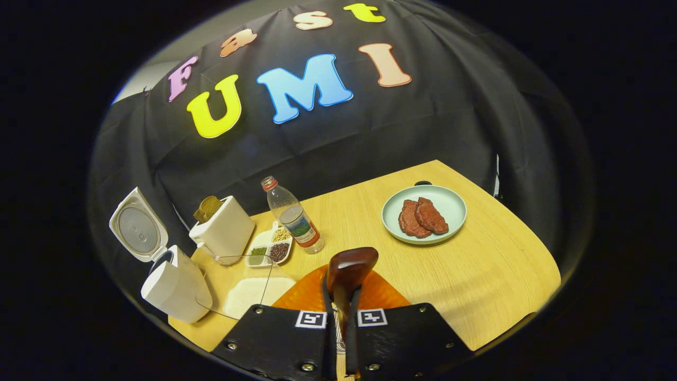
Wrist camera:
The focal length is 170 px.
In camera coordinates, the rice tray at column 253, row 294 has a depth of 30cm.
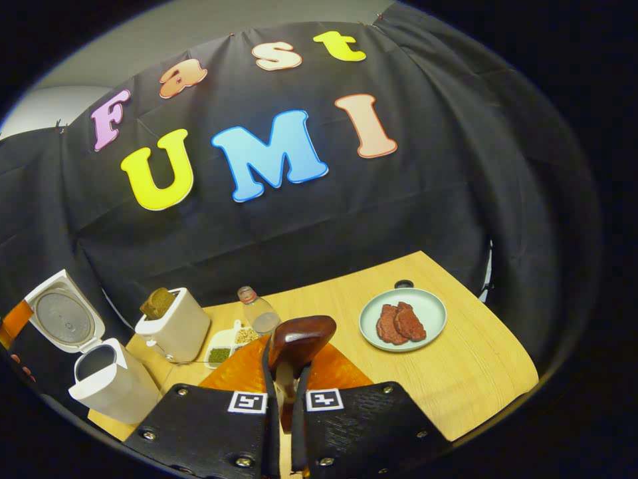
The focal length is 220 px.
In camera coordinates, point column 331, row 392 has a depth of 7cm.
